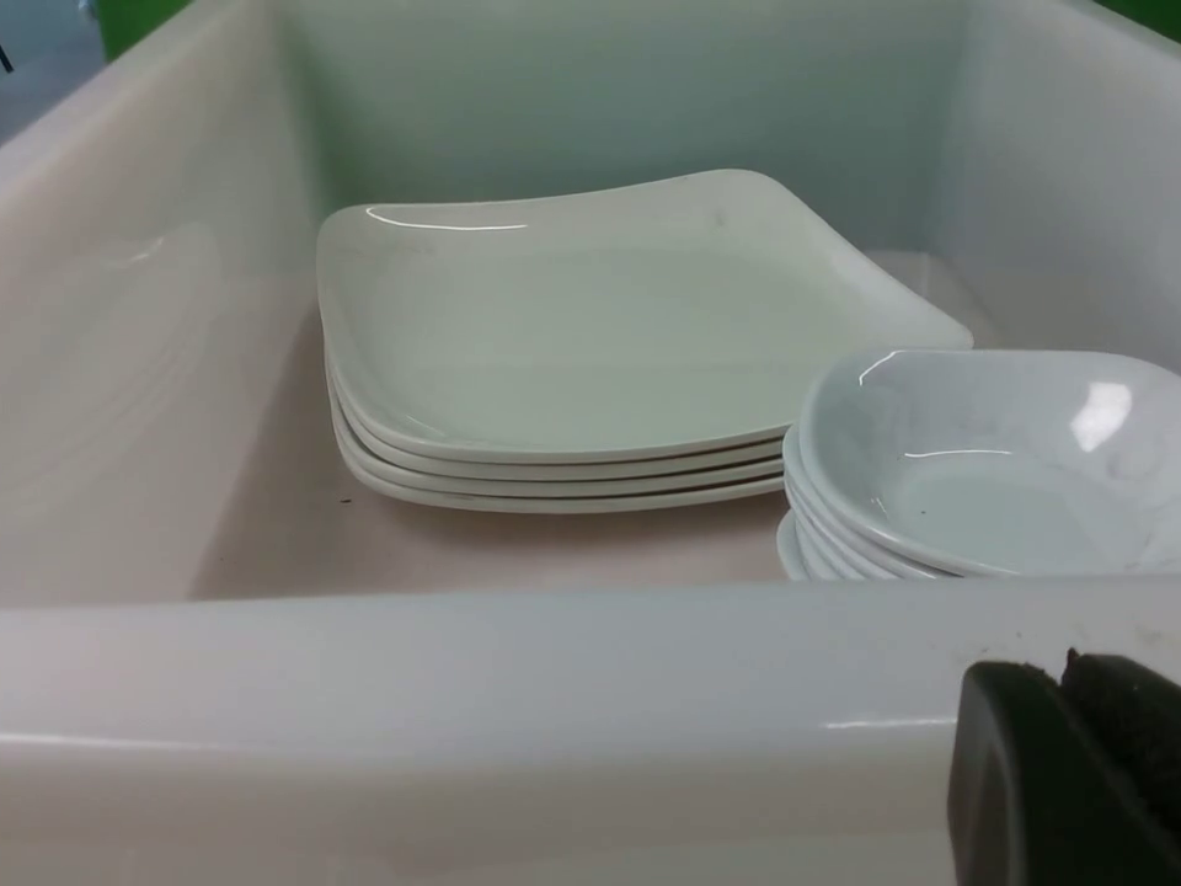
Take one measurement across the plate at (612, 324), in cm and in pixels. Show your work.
Actual span ≈ 23.4 cm
Opposite edges: (330, 349), (911, 292)
Span in the image = √((911 − 330)² + (349 − 292)²) = 584 px
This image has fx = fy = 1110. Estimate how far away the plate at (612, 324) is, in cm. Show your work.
Depth = focal length × actual span ÷ span in the image = 1110 × 23.4 ÷ 584 = 44.5 cm
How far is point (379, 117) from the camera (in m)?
0.561
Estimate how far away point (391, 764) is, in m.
0.123
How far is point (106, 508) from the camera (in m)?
0.328
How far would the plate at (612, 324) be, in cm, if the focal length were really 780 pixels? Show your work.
Depth = focal length × actual span ÷ span in the image = 780 × 23.4 ÷ 584 = 31.3 cm
